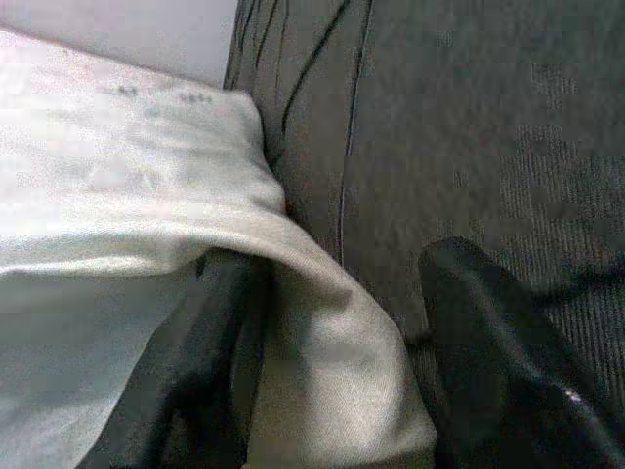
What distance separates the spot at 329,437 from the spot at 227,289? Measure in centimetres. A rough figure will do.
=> 4 centimetres.
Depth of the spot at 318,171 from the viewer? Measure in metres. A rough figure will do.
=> 0.24 metres.
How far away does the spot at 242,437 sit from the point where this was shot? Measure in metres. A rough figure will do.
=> 0.07 metres.
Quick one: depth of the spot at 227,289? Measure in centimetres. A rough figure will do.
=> 7 centimetres.
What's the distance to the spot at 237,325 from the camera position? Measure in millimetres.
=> 68 millimetres.
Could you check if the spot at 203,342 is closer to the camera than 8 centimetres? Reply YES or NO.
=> YES.
